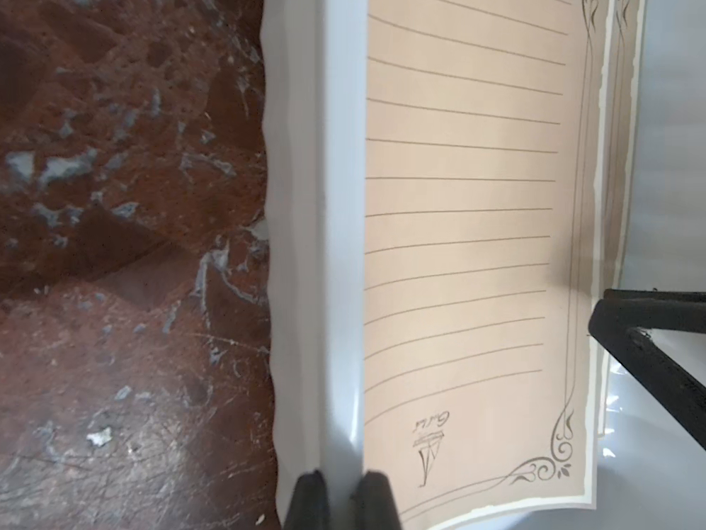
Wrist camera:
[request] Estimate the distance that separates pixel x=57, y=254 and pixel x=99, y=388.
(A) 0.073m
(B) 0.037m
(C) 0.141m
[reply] B
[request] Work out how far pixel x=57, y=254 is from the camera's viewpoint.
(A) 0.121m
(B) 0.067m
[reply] A
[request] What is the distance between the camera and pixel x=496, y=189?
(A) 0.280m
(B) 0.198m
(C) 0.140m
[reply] B
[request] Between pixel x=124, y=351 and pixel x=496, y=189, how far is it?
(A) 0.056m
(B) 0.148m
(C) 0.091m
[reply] B
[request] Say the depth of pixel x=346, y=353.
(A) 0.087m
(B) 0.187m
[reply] A
